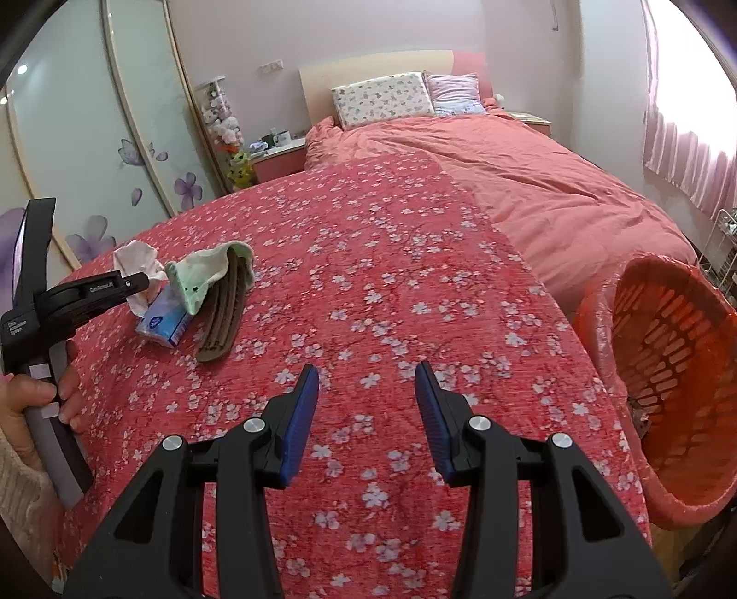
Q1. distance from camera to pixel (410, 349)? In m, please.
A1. about 0.165 m

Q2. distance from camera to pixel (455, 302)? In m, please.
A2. about 0.183 m

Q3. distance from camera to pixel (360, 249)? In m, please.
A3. about 0.242 m

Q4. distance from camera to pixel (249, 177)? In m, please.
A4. about 1.861 m

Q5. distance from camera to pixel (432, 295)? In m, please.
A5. about 0.192 m

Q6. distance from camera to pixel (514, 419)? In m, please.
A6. about 0.123 m

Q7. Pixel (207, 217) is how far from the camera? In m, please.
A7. about 0.372 m

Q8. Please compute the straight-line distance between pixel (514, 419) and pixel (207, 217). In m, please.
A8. about 0.447 m

